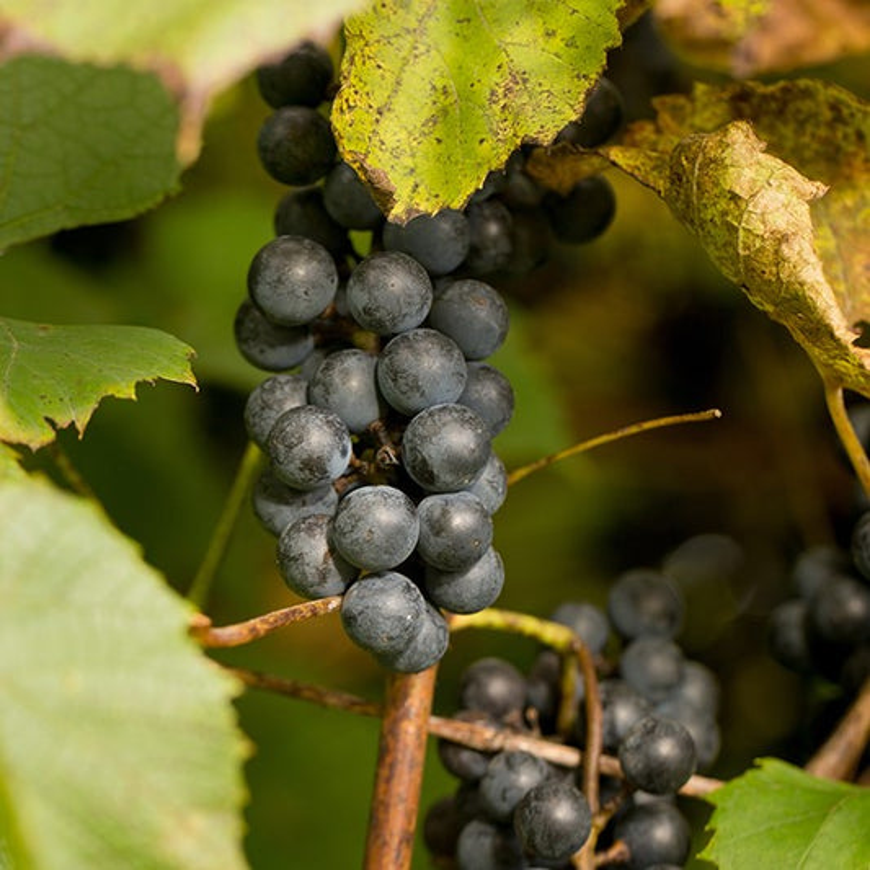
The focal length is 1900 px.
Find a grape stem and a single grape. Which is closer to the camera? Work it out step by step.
Grape stem: at (452, 728), depth ≈ 36.5 cm
Single grape: at (292, 279), depth ≈ 33.1 cm
Compare the depths: 33.1 < 36.5
Closer: single grape
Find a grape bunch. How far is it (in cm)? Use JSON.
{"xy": [630, 722], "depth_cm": 37.2}
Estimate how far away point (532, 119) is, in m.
0.326
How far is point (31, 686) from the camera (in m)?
0.265
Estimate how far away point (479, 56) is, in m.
0.327
